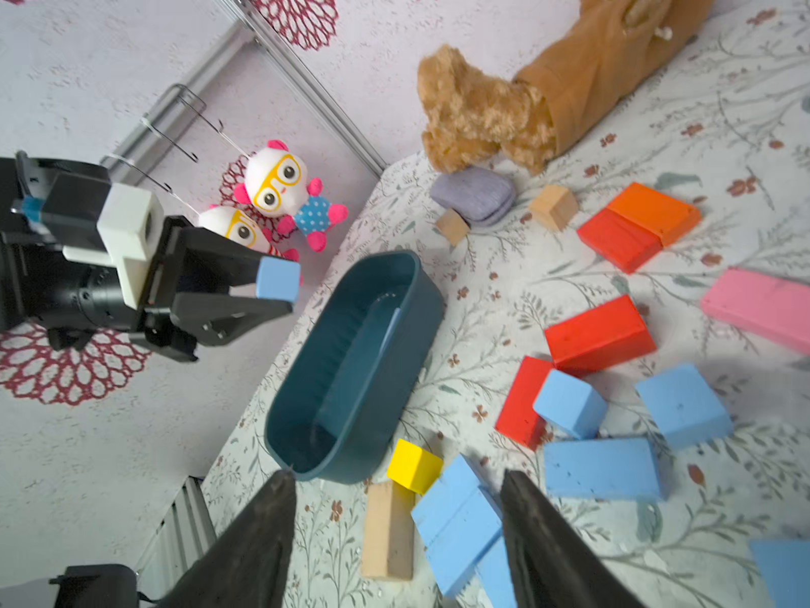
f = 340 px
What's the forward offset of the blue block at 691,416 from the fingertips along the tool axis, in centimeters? 7 cm
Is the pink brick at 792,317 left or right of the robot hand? right
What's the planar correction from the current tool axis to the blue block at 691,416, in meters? 0.15 m to the right, 0.04 m down
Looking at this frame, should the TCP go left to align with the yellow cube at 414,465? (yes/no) no
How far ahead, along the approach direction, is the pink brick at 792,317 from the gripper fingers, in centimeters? 9 cm
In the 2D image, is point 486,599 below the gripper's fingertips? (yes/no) yes
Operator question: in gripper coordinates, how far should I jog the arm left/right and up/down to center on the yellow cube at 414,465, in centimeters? 1 cm to the right, 15 cm down
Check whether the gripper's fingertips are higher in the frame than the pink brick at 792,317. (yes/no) no
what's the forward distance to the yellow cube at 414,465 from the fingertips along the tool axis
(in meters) 0.13 m
